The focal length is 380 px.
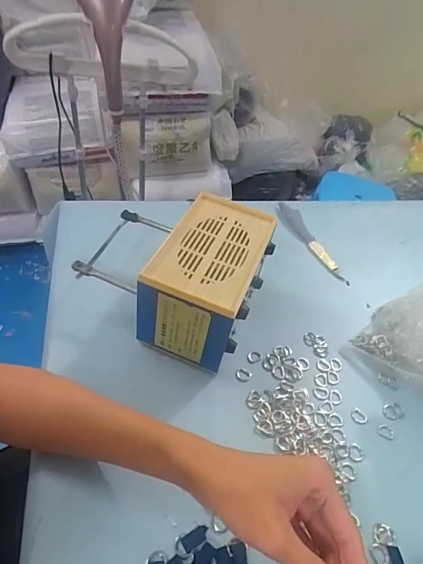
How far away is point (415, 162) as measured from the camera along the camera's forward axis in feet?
5.940

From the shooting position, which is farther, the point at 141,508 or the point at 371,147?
the point at 371,147

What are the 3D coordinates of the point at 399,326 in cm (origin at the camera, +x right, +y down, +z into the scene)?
(25.2, 5.9, 51.2)

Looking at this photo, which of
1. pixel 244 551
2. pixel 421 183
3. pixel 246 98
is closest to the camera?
pixel 244 551

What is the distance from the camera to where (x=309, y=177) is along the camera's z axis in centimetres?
180.8

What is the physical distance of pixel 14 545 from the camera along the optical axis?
53.7cm

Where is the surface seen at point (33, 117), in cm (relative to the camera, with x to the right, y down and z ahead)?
(-58.8, -54.4, 126.6)

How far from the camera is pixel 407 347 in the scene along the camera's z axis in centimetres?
49.3

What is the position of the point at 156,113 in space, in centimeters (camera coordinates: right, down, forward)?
(-18.2, -55.7, 126.1)

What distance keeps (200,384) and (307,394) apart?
0.427ft

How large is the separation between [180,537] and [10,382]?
0.215m

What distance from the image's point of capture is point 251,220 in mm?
489

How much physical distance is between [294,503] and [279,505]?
1.3 centimetres

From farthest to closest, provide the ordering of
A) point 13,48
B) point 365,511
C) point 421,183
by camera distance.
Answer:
point 421,183
point 13,48
point 365,511

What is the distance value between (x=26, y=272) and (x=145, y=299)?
129.2 centimetres

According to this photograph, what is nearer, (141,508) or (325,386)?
(141,508)

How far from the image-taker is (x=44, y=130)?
49.20 inches

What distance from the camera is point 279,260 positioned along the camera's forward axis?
60.9 cm

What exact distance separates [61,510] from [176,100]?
1.187m

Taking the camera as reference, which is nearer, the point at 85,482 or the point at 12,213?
the point at 85,482

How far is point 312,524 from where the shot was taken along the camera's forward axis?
312mm

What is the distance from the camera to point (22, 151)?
1.259 meters

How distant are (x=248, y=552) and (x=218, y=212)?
1.200 ft
